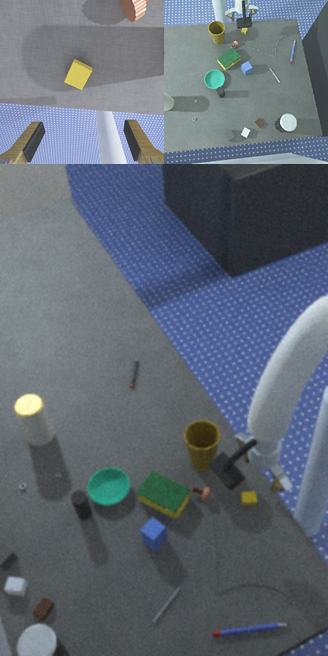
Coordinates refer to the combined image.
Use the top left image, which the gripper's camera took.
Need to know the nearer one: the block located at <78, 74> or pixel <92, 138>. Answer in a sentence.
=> Between the block located at <78, 74> and pixel <92, 138>, the one more in the foreground is the block located at <78, 74>.
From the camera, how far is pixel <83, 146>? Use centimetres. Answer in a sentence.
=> The estimated depth of pixel <83, 146> from the camera is 123.4 centimetres.
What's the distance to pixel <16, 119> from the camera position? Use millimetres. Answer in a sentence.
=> From the viewpoint of this photo, pixel <16, 119> is 1115 millimetres away.
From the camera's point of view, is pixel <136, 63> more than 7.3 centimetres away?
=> yes
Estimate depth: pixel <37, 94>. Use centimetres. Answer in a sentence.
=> The depth of pixel <37, 94> is 15.8 centimetres.
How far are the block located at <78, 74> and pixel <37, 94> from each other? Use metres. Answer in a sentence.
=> The block located at <78, 74> and pixel <37, 94> are 0.077 metres apart.
